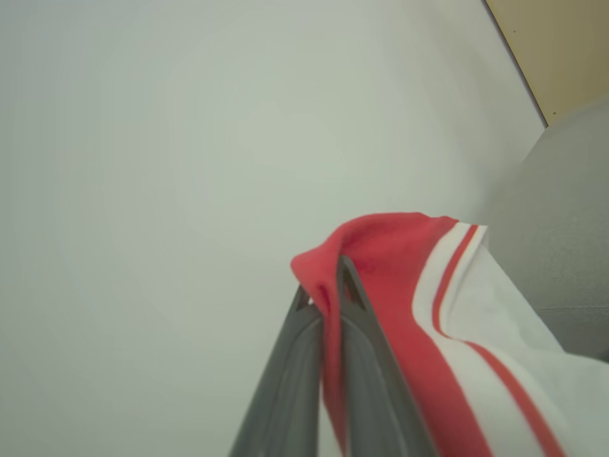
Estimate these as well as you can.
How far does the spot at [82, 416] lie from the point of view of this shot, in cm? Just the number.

45.2

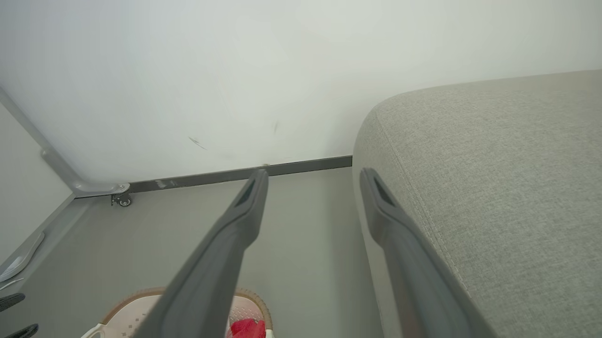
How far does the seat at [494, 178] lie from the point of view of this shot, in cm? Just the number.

20.4

